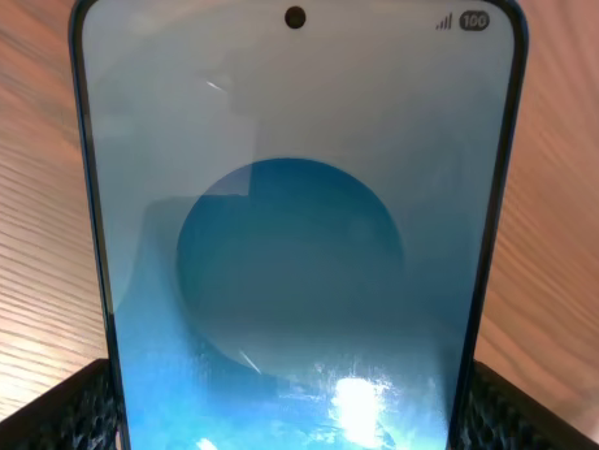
<question>Say how the jaws should travel, in their own frame, to arrive at the phone seen at (x=296, y=125). A rough figure will do. Use a full sentence.</question>
<answer>Your fingertips get to the phone seen at (x=296, y=125) if you move the hand 2 mm to the right, 57 mm up and 3 mm forward.</answer>
